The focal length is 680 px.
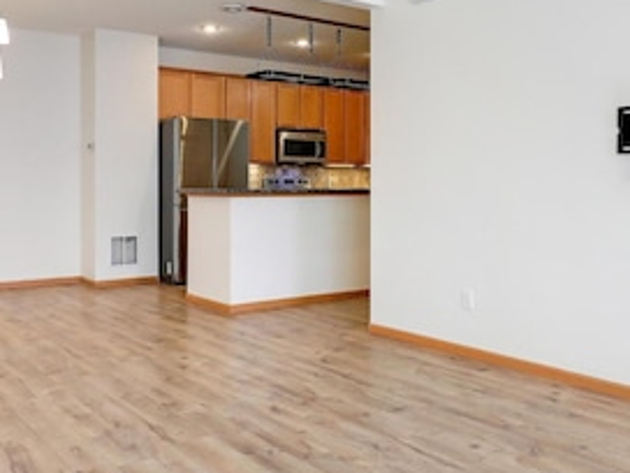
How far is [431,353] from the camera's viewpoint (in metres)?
4.61

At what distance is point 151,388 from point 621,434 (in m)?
2.30

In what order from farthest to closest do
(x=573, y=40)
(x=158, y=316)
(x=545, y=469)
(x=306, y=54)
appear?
(x=306, y=54)
(x=158, y=316)
(x=573, y=40)
(x=545, y=469)

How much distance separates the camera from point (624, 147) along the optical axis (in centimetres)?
366

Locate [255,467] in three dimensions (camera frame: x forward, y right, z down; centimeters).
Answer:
(272, -24, 90)

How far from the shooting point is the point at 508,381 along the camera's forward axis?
4009mm

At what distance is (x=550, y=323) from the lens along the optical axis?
4052mm

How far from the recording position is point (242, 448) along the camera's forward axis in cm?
290

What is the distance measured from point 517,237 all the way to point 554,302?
1.40ft

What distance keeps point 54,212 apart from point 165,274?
139 cm

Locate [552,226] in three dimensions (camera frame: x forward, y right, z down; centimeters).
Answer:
(401, 133, -7)

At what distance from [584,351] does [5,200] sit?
565 cm

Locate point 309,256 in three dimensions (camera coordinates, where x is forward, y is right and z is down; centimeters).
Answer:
(627, -7, 17)

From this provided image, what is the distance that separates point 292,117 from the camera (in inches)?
341

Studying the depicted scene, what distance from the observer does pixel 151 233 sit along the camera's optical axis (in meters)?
7.48

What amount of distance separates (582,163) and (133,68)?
4.96m

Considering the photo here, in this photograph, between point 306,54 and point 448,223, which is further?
point 306,54

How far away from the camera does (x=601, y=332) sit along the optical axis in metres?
3.83

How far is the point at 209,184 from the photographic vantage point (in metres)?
7.43

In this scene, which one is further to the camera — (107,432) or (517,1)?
(517,1)

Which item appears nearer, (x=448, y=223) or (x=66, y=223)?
(x=448, y=223)

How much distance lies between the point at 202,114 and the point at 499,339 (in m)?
4.87

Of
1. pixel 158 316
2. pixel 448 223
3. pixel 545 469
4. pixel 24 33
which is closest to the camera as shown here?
pixel 545 469
